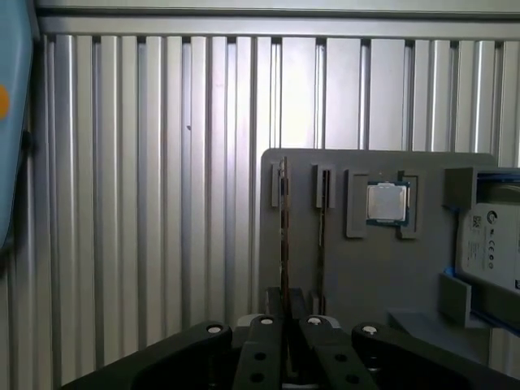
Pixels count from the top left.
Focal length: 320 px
> When adding a border on one side to centre the square silver processor chip at 387,198, which side gets the border, left or right?
right
> Starting from the middle of the photo, should the arm slide left or right to avoid the square silver processor chip at 387,198?
left
> In which direction, left or right, would the grey parts tray at 382,270 travel across the frame if it were taken away from the middle?
right
> If the grey parts tray at 382,270 were pushed to the right in the image, would it end up nearer the photo's centre?
no
